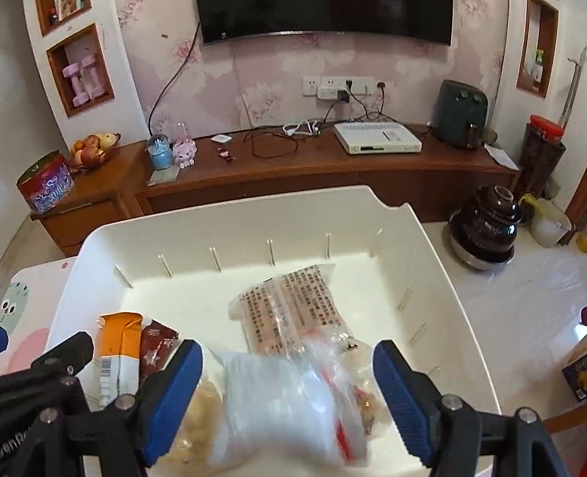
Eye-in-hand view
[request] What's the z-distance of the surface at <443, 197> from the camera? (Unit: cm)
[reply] It's roughly 119.8 cm from the lens.
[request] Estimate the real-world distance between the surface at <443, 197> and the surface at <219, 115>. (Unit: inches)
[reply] Looks like 43.6 in.
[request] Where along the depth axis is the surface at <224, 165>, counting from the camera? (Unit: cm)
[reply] I'd estimate 108.9 cm.
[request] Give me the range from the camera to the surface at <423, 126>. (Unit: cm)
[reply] 132.0 cm, roughly.
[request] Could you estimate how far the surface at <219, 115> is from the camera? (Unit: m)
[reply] Estimated at 1.248 m.
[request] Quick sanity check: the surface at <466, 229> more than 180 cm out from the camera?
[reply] No.
